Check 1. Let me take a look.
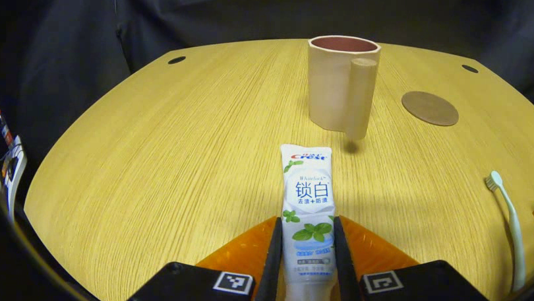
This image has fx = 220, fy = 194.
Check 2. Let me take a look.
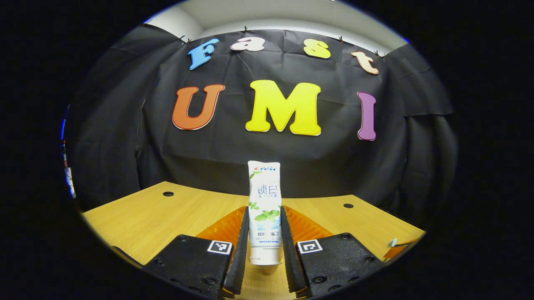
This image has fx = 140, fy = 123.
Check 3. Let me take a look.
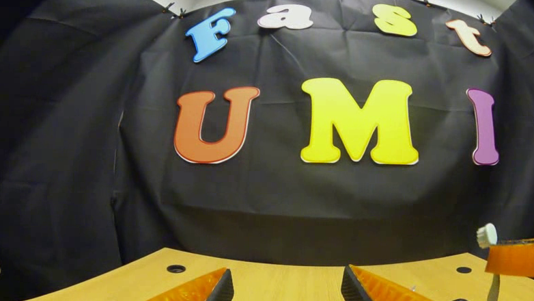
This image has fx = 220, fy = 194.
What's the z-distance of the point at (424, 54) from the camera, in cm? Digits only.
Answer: 58
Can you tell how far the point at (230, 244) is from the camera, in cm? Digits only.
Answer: 56
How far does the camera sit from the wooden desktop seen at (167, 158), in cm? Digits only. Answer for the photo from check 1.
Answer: 23
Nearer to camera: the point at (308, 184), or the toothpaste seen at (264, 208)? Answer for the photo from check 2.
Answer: toothpaste seen at (264, 208)
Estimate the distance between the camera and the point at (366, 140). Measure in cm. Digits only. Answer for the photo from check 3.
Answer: 56
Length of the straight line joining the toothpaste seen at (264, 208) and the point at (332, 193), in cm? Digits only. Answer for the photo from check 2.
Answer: 61
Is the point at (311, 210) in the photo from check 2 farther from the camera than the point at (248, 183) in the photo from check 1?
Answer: Yes.
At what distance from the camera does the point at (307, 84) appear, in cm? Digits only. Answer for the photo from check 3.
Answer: 62
